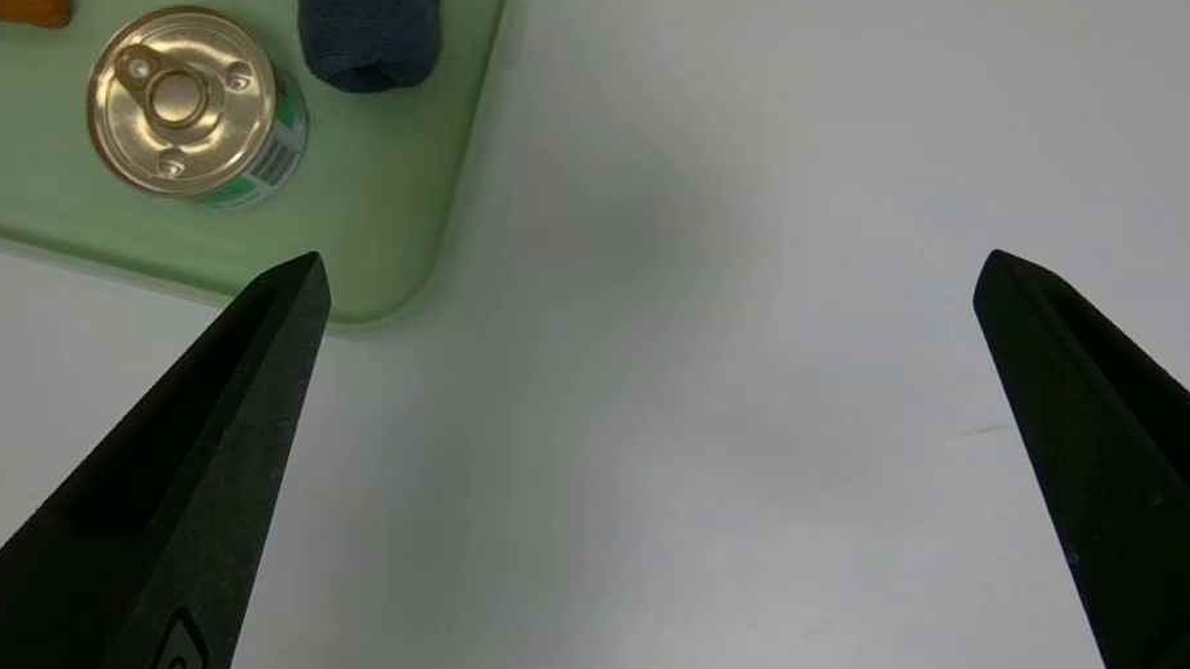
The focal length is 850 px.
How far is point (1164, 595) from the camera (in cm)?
7.7
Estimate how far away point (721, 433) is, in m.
0.297
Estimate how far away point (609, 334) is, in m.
0.302
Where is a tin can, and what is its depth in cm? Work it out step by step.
Pixel: (196, 106)
Edges: (179, 197), (219, 13)
Size in the image = √((219 − 179)² + (197 − 13)²) = 188 px
Real size ≈ 6.4 cm
Distance from the camera = focal length × real size ÷ size in the image = 850 × 6.4 ÷ 188 = 28.9 cm
